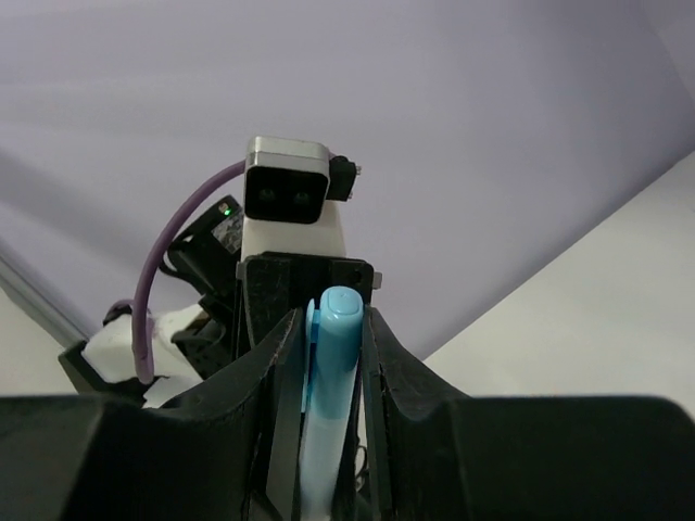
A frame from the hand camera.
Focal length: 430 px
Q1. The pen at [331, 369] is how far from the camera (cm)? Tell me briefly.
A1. In this image, the depth of the pen at [331, 369] is roughly 13.9 centimetres.

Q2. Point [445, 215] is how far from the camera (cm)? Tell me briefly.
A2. In this image, the depth of point [445, 215] is roughly 72.6 centimetres.

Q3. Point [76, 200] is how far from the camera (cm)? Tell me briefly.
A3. In this image, the depth of point [76, 200] is roughly 61.9 centimetres.

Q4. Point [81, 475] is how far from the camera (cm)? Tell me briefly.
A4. In this image, the depth of point [81, 475] is roughly 3.2 centimetres.

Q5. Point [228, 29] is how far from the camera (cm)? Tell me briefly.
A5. In this image, the depth of point [228, 29] is roughly 58.6 centimetres.

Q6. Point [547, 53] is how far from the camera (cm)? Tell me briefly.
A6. In this image, the depth of point [547, 53] is roughly 66.5 centimetres.

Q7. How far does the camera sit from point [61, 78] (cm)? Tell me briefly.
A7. The distance from the camera to point [61, 78] is 57.4 centimetres.

